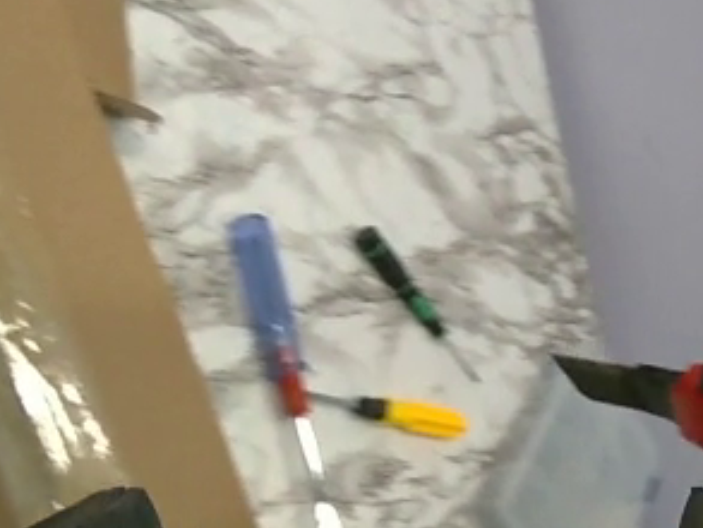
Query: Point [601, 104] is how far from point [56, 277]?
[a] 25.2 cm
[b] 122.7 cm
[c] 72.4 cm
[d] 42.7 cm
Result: [c] 72.4 cm
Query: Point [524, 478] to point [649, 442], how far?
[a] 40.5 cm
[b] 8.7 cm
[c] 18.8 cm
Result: [c] 18.8 cm
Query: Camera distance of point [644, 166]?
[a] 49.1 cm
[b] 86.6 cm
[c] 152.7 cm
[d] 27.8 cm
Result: [b] 86.6 cm
